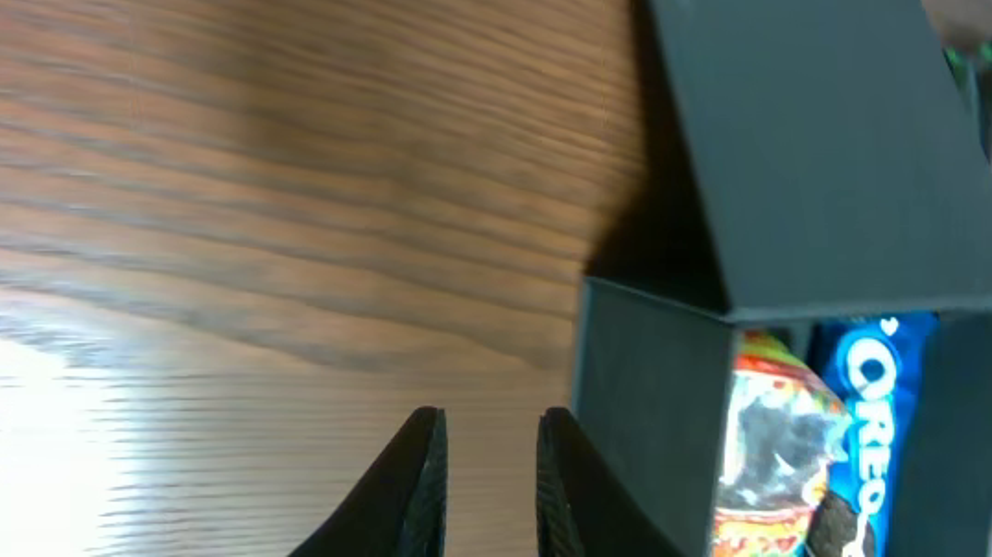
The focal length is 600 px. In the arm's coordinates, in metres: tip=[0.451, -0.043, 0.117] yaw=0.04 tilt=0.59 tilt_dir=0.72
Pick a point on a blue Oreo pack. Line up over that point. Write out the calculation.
Blue Oreo pack: at (865, 355)
Going straight down, the gripper lands at: (316, 289)
Offset right in the picture ~ 0.262 m
Offset up in the picture ~ -0.050 m
Picture right, in the arm's axes = (cos(yaw), sin(yaw)) = (cos(0.04), sin(0.04)) = (0.999, 0.040)
Picture up, in the arm's axes = (-sin(yaw), cos(yaw)) = (-0.040, 0.999)
Move = offset right * picture right + offset up * picture up = 0.262 * (0.999, 0.040) + (-0.050) * (-0.040, 0.999) = (0.264, -0.039) m
New position = tip + move = (0.451, -0.043) + (0.264, -0.039) = (0.715, -0.082) m
Length of the move = sqrt(0.264**2 + (-0.039)**2) = 0.267 m
Lined up before moving (within 0.02 m)? 0.267 >= 0.02, so no
